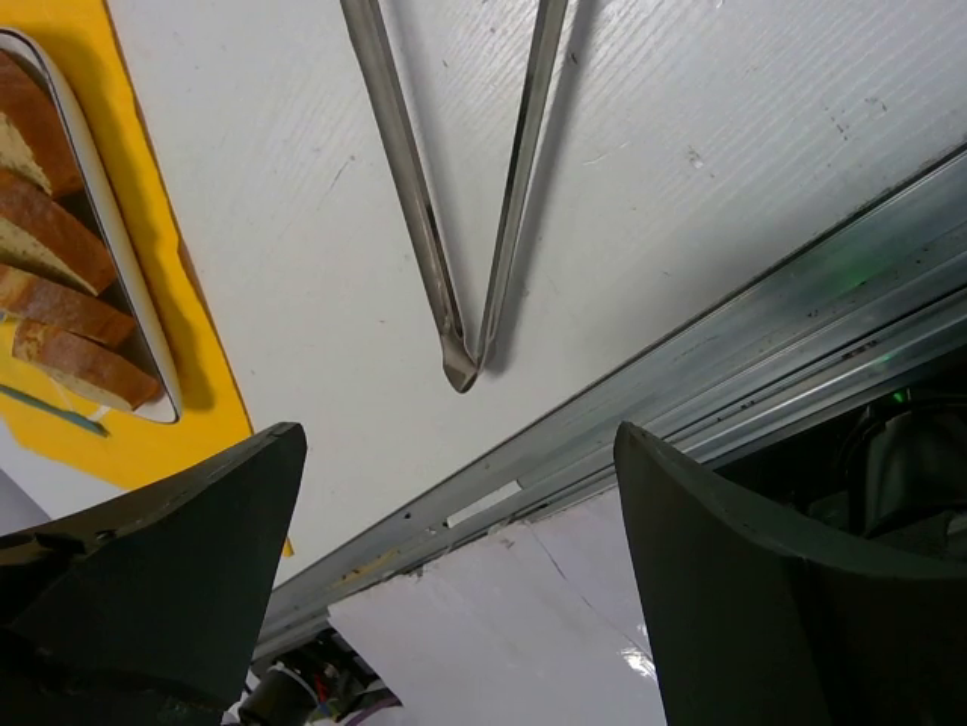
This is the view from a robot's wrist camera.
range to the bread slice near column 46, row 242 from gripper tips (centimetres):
32.4
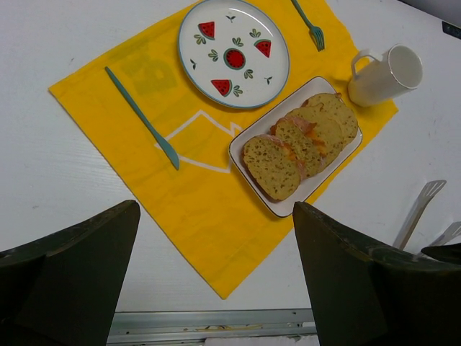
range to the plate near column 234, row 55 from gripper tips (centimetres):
41.8
